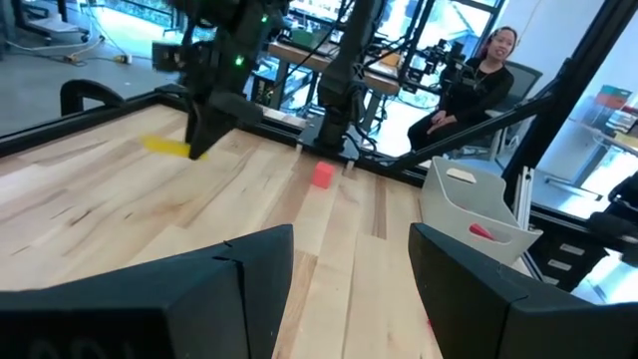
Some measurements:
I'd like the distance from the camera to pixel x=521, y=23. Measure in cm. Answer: 347.2 centimeters.
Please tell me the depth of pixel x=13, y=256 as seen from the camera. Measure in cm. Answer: Looks like 28.8 centimeters.
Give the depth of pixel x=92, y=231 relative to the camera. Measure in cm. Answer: Its depth is about 33.6 centimeters.
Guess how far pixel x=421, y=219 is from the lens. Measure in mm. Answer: It's about 552 millimeters away.
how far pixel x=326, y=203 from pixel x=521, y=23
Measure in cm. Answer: Approximately 406.8 centimeters.
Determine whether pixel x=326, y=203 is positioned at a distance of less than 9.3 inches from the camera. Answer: no
